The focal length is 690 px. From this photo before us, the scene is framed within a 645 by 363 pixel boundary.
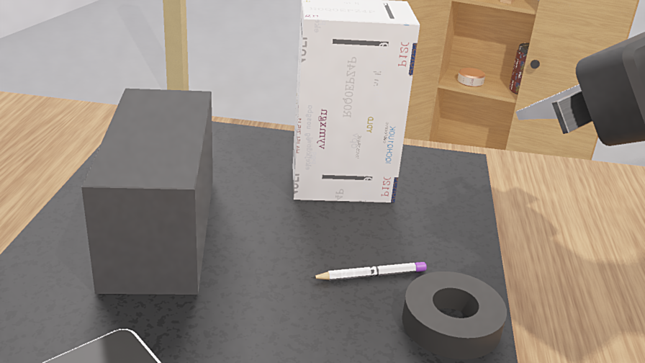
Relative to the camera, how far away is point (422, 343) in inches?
18.25

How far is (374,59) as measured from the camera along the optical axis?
55.1cm

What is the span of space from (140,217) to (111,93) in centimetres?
237.2

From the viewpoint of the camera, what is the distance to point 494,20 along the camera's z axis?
2227mm

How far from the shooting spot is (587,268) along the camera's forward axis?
0.557 m

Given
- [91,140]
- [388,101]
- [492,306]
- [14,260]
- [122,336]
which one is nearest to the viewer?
[122,336]

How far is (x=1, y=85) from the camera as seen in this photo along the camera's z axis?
2.689 m

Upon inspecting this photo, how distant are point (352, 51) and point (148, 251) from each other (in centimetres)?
22.0

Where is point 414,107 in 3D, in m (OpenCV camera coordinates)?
(0.294, -0.236, 2.217)

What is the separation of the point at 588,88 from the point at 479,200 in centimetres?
21.4

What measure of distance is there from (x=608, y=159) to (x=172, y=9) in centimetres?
165.8

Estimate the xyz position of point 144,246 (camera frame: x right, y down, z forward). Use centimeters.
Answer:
(-12.1, 4.4, 47.1)

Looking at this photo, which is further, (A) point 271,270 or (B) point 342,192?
(B) point 342,192

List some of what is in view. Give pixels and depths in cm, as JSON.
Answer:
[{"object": "pencil", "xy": [372, 271], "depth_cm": 52.4}, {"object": "box", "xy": [352, 99], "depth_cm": 56.8}]

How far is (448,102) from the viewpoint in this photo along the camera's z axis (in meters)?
2.411

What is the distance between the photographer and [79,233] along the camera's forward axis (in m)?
0.550

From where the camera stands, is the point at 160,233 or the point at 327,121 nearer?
the point at 160,233

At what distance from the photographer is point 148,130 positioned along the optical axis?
51.6 centimetres
